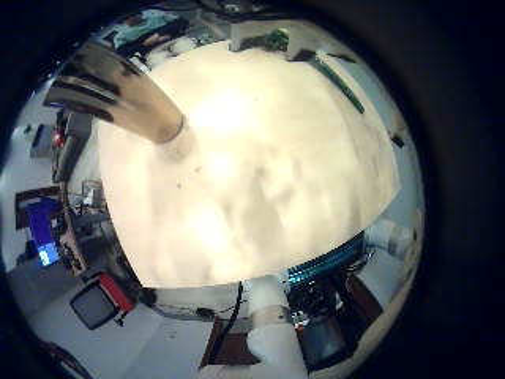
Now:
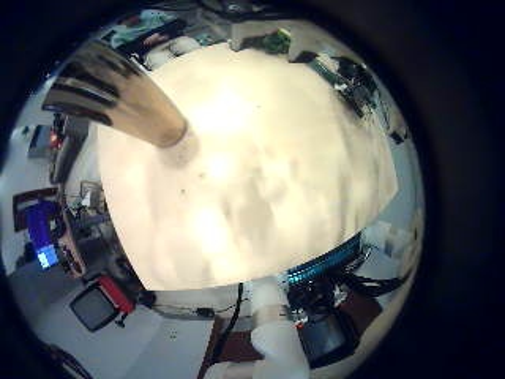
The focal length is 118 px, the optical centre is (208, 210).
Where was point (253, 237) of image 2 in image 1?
[252, 235]
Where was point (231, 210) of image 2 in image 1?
[230, 207]
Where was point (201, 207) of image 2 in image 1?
[199, 204]
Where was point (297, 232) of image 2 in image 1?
[298, 231]
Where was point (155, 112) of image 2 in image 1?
[153, 109]
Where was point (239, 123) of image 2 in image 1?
[238, 120]
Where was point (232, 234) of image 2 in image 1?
[231, 232]
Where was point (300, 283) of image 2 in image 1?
[301, 283]
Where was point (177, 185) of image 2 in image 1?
[176, 182]
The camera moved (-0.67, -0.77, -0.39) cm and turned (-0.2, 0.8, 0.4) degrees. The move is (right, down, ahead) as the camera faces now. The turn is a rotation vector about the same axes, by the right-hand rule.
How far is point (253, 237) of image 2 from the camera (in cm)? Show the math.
In image 1: (252, 235)
Lens distortion: small
Corrected for the turn = (252, 235) rotated by (0.2, -0.8, -0.4) degrees = (250, 234)
Shift in x = 250 - 253 = -3 px, too small to triangulate
Depth: about 25.4 cm
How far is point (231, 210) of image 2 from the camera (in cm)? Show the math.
In image 1: (230, 207)
Lens distortion: small
Corrected for the turn = (230, 207) rotated by (0.2, -0.8, -0.4) degrees = (228, 206)
Shift in y = 206 - 210 = -4 px, too small to triangulate
Depth: about 25.5 cm
